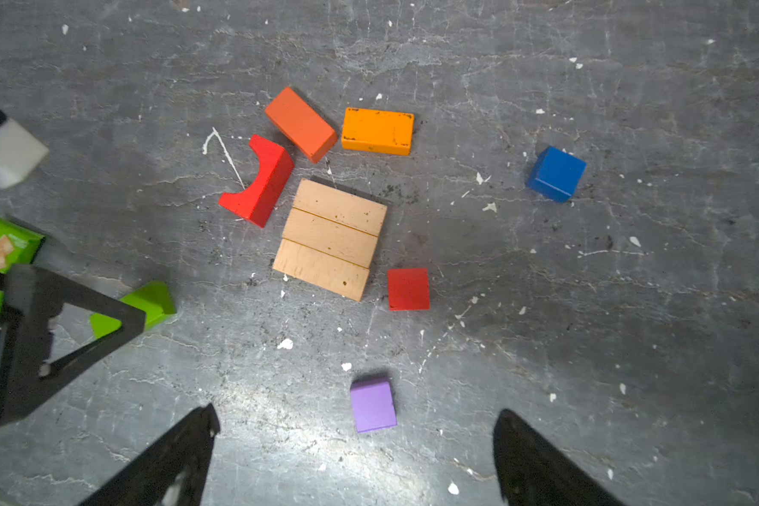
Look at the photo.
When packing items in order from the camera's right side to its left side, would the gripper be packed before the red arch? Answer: yes
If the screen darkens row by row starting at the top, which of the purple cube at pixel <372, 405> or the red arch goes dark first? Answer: the red arch
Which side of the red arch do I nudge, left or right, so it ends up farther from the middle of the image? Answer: right
